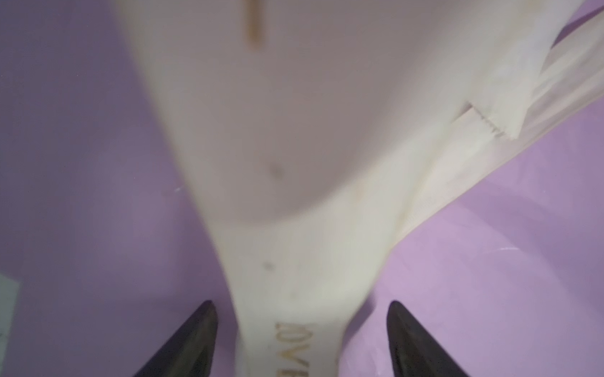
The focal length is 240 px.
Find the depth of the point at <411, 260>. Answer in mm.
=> 106 mm
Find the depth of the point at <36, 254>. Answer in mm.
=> 82 mm
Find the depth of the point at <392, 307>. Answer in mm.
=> 94 mm
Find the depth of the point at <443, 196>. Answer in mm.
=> 104 mm
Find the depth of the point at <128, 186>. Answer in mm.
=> 82 mm
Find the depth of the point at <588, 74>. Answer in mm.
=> 94 mm
